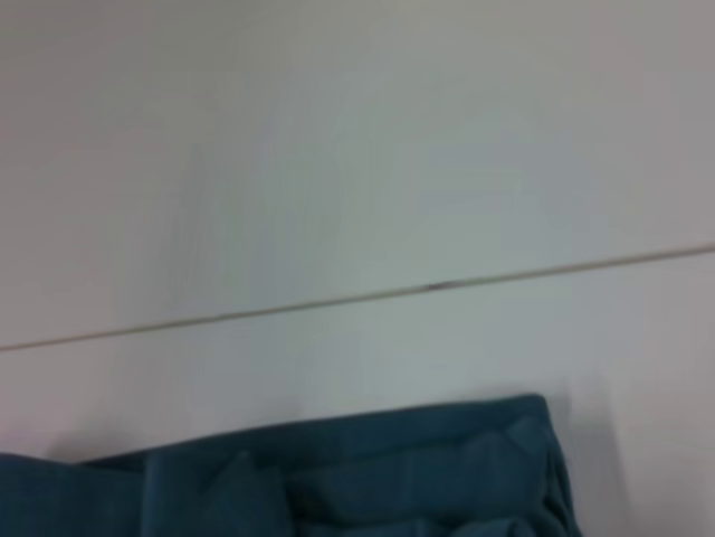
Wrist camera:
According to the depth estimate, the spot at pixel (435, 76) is 389 millimetres from the camera.
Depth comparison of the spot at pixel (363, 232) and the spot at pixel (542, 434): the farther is the spot at pixel (363, 232).
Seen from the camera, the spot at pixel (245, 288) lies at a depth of 347 millimetres.
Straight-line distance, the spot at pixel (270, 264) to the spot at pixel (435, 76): 145 millimetres.
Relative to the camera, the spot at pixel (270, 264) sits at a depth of 350 millimetres.
